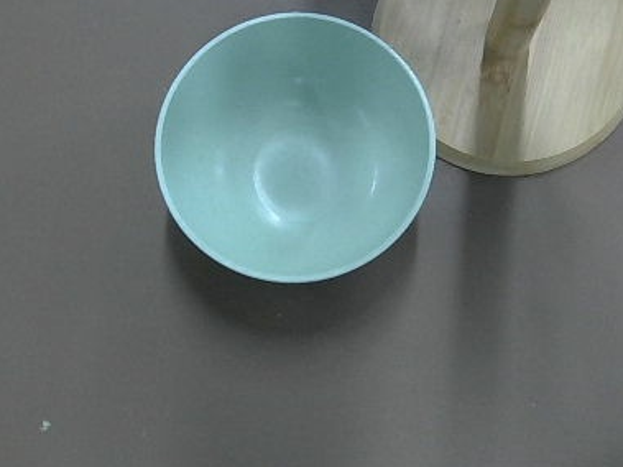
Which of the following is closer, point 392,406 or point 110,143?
point 392,406

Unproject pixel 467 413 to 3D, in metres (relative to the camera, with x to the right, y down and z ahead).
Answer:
(0.081, 0.094, 0.392)

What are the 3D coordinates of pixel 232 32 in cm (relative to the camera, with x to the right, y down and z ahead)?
(-3.9, -10.0, 37.8)

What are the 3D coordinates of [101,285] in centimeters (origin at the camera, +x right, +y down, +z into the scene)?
(-11.4, 2.8, 41.7)

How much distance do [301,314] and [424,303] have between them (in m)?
0.066

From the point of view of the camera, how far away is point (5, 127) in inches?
17.23

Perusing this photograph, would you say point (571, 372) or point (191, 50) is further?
point (191, 50)

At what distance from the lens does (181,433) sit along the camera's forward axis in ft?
1.311

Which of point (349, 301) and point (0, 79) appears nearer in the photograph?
point (349, 301)

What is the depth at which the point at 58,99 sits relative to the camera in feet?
1.440

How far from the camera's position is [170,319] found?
0.411 metres

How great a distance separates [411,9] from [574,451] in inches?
9.97

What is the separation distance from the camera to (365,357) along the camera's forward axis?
400mm

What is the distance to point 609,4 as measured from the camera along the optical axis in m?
0.416

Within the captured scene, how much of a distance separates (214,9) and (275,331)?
0.189 meters

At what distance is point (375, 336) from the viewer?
15.83 inches

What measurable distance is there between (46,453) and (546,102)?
324 mm

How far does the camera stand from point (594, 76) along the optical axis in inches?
16.11

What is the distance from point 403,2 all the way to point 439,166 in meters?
0.095

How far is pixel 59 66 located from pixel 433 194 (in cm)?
22.5

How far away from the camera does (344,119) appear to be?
0.408m
